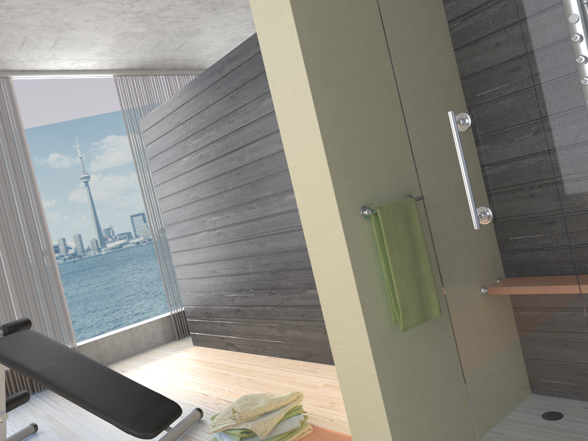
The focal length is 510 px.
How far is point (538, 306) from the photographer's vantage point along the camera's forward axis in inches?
48.1

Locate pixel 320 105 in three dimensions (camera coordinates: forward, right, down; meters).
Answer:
(1.65, 0.08, -0.37)

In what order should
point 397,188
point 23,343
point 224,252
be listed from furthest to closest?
point 224,252
point 23,343
point 397,188

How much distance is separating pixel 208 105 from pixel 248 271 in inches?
49.5

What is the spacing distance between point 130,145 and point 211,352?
2223 mm

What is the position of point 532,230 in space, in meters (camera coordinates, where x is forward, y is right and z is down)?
(1.20, 0.56, 0.02)

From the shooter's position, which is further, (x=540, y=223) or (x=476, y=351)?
(x=476, y=351)

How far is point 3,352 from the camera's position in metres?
2.77

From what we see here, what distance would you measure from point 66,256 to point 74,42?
30948 mm

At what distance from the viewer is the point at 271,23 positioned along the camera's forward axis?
5.63 feet

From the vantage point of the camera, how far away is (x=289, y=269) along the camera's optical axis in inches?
133

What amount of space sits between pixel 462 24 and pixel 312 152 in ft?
2.04

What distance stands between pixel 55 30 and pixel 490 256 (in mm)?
3802

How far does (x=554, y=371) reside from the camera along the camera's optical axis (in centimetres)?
122

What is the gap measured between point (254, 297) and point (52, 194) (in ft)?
105

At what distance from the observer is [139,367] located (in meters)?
4.36

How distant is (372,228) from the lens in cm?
173

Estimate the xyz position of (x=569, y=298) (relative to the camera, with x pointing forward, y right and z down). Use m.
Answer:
(1.16, 0.63, 0.18)

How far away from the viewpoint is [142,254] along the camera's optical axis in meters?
32.9

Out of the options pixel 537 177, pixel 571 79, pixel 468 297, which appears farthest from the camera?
pixel 468 297

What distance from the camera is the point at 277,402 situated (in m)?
2.29

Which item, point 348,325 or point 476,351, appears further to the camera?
point 348,325

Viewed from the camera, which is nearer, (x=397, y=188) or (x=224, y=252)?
(x=397, y=188)
